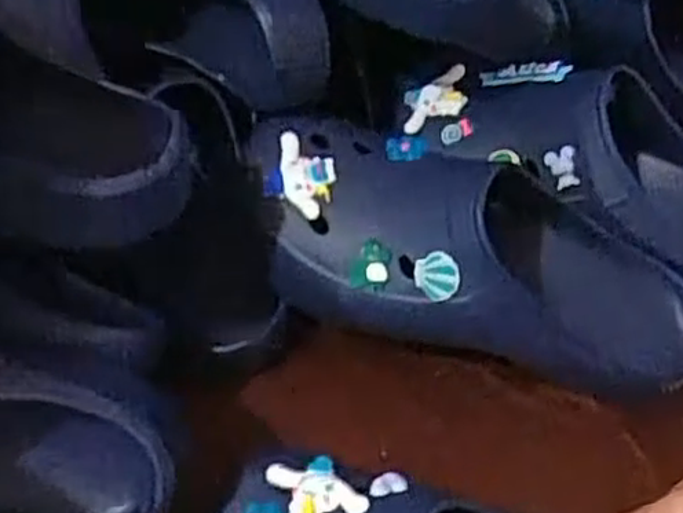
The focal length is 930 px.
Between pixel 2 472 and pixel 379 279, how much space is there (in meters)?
0.215

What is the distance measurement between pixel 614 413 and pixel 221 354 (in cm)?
24.4

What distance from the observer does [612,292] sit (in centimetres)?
55.4

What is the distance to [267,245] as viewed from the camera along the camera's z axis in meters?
0.570

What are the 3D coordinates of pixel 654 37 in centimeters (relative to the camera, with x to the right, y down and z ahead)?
(23.3, -16.3, 66.5)

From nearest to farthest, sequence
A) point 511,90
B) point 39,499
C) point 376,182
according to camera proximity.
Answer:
point 39,499 < point 376,182 < point 511,90

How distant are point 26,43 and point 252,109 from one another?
14.5cm

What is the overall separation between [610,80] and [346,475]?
292 millimetres

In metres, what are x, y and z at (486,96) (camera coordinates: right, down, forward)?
(0.101, -0.110, 0.630)

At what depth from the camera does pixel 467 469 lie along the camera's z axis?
0.569m

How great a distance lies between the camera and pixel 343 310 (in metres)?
0.556

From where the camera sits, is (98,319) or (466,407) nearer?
(98,319)

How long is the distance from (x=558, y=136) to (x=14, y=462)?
36.6 cm

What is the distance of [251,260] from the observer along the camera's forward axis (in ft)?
1.917

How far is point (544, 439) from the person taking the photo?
562mm

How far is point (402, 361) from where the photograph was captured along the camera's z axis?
0.601 m

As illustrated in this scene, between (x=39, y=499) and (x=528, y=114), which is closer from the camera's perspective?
(x=39, y=499)

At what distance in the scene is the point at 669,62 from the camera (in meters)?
0.694

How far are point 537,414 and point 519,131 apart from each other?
0.603ft

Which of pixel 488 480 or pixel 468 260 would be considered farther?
pixel 488 480

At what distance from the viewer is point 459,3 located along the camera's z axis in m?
0.544

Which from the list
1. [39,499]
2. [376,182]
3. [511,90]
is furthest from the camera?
[511,90]

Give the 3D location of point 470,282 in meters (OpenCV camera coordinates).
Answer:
(0.073, 0.015, 0.513)
